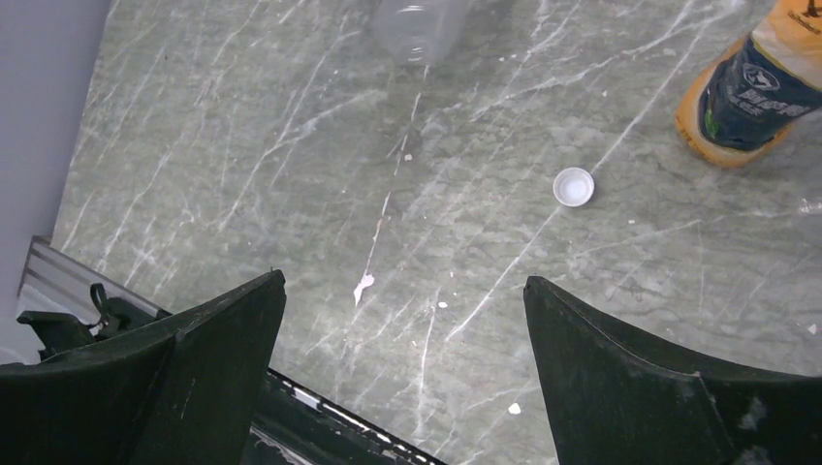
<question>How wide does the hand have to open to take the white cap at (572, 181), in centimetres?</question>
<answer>About 3.1 cm, judging by the image.</answer>
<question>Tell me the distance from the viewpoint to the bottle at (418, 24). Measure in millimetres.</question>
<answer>Around 409 mm.</answer>
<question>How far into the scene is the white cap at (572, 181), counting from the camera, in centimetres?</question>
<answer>The depth is 34.4 cm.</answer>
